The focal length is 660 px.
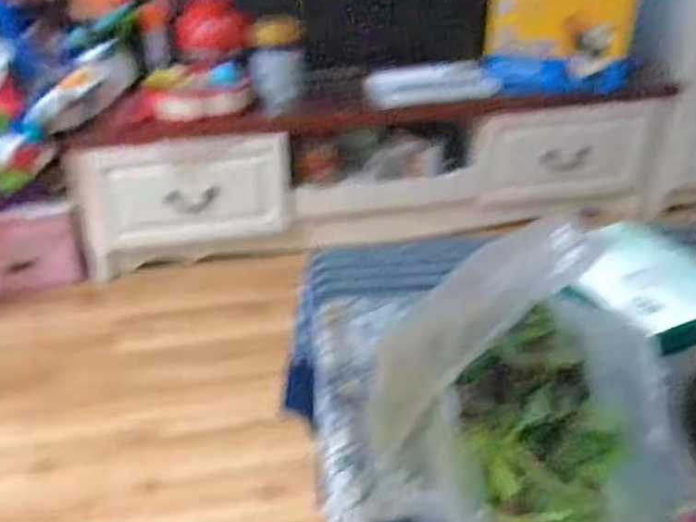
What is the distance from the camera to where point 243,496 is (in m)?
1.194

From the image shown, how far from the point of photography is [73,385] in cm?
144.6

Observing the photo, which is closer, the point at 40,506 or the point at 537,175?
the point at 40,506

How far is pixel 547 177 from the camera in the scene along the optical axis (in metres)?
2.074

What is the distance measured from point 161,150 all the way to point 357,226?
587 mm

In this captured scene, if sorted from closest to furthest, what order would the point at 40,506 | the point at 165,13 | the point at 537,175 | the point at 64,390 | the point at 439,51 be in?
the point at 40,506 → the point at 64,390 → the point at 165,13 → the point at 439,51 → the point at 537,175

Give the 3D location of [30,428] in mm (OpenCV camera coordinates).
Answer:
(-664, 351, 1344)

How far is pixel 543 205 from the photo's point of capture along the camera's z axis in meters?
2.130

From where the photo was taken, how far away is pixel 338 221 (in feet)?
6.274

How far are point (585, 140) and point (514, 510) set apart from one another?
1.736 metres

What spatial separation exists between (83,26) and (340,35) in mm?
628

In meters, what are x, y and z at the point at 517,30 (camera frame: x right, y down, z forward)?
(0.432, -0.587, 1.756)

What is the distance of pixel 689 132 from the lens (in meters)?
2.014

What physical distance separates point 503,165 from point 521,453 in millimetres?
1533

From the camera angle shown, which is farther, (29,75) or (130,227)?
(130,227)

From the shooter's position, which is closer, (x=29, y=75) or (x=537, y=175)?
(x=29, y=75)

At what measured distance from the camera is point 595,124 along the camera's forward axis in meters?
2.016

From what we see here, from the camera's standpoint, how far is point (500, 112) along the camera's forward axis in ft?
6.148

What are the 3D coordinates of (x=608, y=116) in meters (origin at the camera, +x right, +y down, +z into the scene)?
(0.761, -0.421, 2.006)

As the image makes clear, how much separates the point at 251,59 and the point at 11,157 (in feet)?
1.976

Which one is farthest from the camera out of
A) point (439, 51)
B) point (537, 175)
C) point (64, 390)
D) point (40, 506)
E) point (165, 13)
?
point (537, 175)

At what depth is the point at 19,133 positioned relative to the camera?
1.442 metres

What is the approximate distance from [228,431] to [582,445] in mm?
917
